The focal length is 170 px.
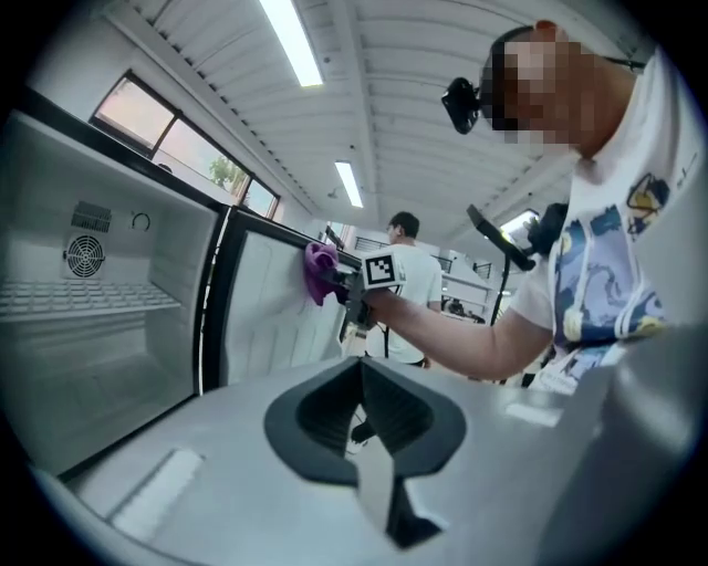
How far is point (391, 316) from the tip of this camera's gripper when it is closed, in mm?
225

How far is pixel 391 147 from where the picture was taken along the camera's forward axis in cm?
167.4

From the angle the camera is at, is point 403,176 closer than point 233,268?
No

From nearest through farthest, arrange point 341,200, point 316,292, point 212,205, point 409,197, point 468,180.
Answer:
point 212,205, point 316,292, point 468,180, point 409,197, point 341,200

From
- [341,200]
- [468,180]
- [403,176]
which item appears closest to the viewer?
[468,180]

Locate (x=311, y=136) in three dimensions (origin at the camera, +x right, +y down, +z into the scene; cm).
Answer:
(-57.1, -181.7, 175.5)

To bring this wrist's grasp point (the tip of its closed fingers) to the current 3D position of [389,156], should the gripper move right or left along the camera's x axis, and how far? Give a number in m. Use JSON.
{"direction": "right", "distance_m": 0.430}

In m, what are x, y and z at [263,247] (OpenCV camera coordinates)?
(-0.180, -0.057, 0.302)

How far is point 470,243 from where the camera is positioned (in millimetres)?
3330

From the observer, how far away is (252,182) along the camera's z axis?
2524mm

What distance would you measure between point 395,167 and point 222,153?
254.8 centimetres

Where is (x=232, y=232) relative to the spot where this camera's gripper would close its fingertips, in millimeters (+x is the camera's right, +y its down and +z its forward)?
(-221, -129, 137)

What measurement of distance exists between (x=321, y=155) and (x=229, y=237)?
2.56m

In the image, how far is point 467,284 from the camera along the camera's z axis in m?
3.31

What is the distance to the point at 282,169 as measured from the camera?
2651mm

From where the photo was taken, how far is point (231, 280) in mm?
265

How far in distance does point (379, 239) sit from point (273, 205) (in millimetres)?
2677

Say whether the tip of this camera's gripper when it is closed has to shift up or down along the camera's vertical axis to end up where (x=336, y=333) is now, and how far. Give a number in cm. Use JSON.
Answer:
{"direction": "down", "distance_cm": 12.0}

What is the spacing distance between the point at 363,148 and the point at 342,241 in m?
2.84

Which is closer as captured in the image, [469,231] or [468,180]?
[468,180]

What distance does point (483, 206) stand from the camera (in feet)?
6.97

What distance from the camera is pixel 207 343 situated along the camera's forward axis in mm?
243

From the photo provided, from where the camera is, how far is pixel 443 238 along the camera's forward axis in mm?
3612

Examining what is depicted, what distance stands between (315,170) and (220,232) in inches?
114.64

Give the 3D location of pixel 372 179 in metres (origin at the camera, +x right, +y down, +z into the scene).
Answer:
(0.243, -1.398, 2.210)

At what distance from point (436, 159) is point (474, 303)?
3115 mm
